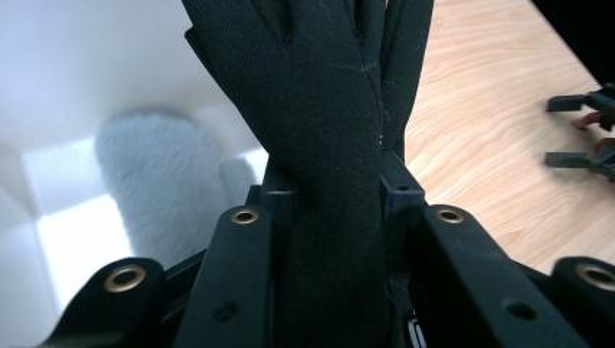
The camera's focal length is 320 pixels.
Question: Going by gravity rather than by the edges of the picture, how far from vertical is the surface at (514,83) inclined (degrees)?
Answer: approximately 90 deg

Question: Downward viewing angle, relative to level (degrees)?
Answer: approximately 63 deg

